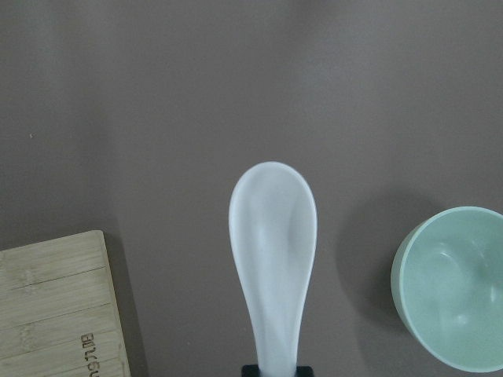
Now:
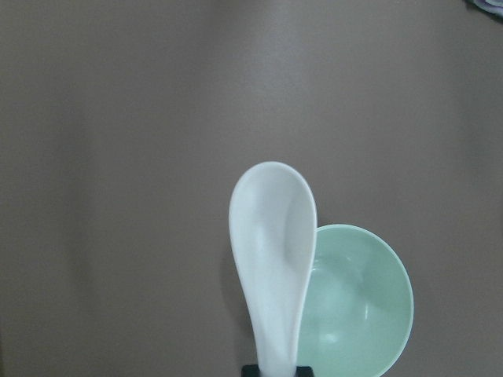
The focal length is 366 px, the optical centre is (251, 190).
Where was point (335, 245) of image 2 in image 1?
[458, 227]
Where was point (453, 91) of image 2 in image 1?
out of view
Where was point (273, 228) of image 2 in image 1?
moved
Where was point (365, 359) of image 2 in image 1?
[495, 342]
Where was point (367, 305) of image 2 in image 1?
[493, 287]
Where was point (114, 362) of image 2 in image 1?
[243, 342]
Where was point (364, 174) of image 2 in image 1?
[479, 152]
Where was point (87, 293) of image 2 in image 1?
[214, 276]
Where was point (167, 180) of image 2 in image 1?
hidden
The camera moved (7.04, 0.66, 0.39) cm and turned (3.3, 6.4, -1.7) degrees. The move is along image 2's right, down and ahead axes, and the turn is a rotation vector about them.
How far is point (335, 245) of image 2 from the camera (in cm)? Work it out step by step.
Same point in image 1: (458, 227)
Lens distortion: small
With the camera's turn undone = (458, 227) rotated by (-3.3, -6.4, 1.7) degrees = (407, 251)
Shift in x = 407 − 335 = 72 px
Pixels from centre = 407 − 251 = 156 px
Depth = (focal length × move right − pixels from centre × move ahead) ÷ shift = (366 × 7.04 − 156 × 0.39) ÷ 72 = (2576.64 − 60.84) ÷ 72 = 2515.8 ÷ 72 = 34.9 cm
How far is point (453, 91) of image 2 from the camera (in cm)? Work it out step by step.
Same point in image 1: out of view, so can't triangulate
Estimated depth ≈ 45.2 cm
